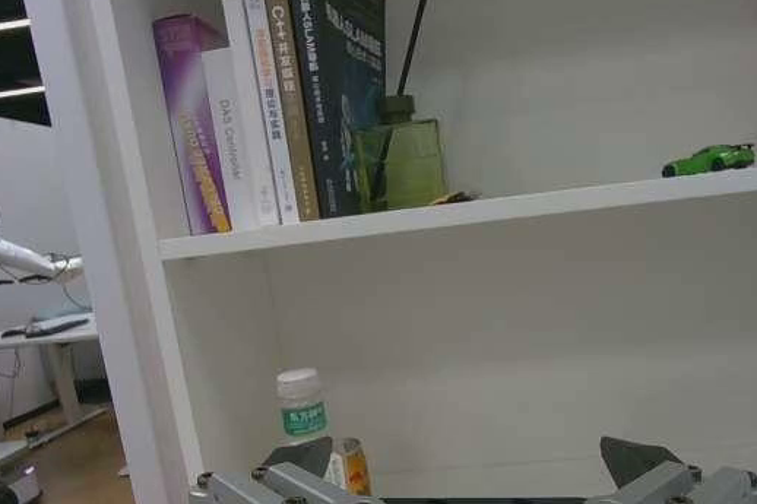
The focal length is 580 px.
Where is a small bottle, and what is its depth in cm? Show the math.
Position in the image: (304, 418)
Edge pixels: (280, 408), (323, 404)
Span in pixels = √((323 - 280)² + (408 - 404)²) = 43 px
True span ≈ 4.0 cm
Distance = focal length × true span / span in pixels = 580 × 4.0 / 43 = 54.0 cm
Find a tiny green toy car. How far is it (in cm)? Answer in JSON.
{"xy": [716, 158], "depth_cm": 50.3}
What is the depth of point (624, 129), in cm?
68.2
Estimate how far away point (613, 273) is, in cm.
71.5
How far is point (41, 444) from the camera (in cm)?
350.8
